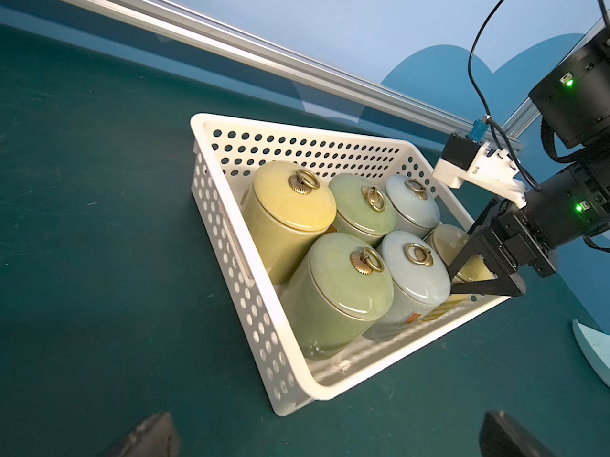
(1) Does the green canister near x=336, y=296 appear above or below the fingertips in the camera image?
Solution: In the camera image, the green canister near x=336, y=296 is above the fingertips.
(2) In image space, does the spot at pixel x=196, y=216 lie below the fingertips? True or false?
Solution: False.
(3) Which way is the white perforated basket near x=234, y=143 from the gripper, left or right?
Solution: My answer: left.
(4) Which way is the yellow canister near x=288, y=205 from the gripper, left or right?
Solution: My answer: left.
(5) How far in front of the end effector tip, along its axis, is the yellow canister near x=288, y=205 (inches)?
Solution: 7.0 in ahead.
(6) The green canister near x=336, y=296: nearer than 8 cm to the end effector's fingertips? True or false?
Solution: False
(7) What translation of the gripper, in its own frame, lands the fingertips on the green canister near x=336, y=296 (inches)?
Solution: You'd move 0.2 in right, 2.2 in down and 5.0 in forward.
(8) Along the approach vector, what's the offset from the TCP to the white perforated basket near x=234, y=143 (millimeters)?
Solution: Something like 264 mm.
